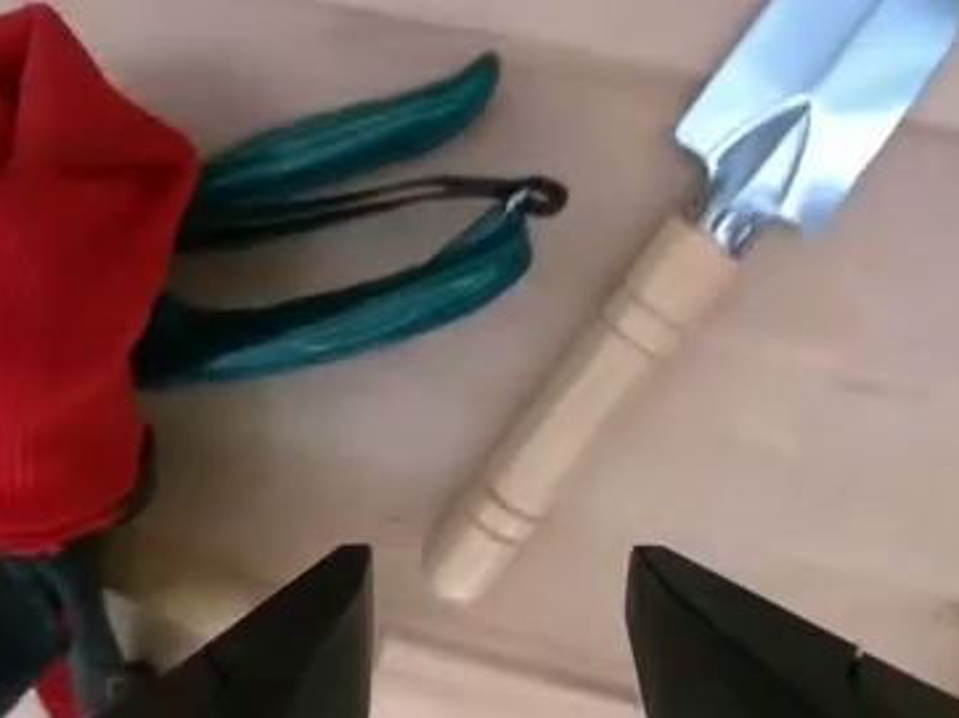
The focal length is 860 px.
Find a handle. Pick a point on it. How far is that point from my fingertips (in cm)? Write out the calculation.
Where the fingertips would meet: pixel (507, 592), depth ≈ 11.0 cm
Handle: pixel (676, 279), depth ≈ 16.5 cm
Ahead = object depth - fingertip depth = 16.5 - 11.0 = 5.5 cm
Right of the fingertips ≈ 3.8 cm
Down from the fingertips ≈ -5.0 cm
Distance = √(ahead² + right² + down²) = √(5.5² + 3.8² + (-5.0)²) = 8.3 cm
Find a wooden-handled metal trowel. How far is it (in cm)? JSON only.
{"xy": [796, 115], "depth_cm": 15.8}
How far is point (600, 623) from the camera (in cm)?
20.4
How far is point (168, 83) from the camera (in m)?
0.181
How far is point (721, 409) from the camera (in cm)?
18.3
